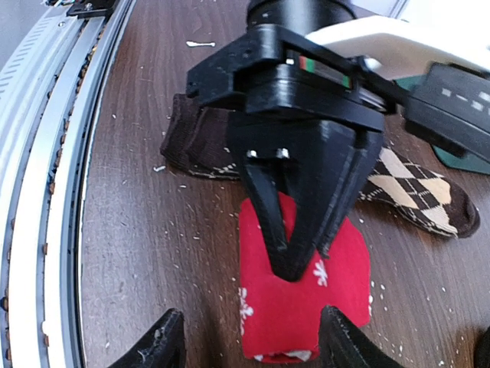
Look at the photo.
Question: Would a hand coming straight in from the left edge of the frame pass the brown argyle sock at column 432, row 202's horizontal position before reaching the red sock at column 279, row 310's?
Answer: No.

Question: Placing cropped thumbnails of the brown argyle sock at column 432, row 202 and the red sock at column 279, row 310 side by side in their original left-to-right order, which would be at the right end, the brown argyle sock at column 432, row 202 or the red sock at column 279, row 310?
Answer: The brown argyle sock.

Question: Suppose you tipped the photo onto its side so its top edge faced right. Which of the red sock at column 279, row 310 or the brown argyle sock at column 432, row 202 would sit nearer the left edge?
Answer: The red sock.

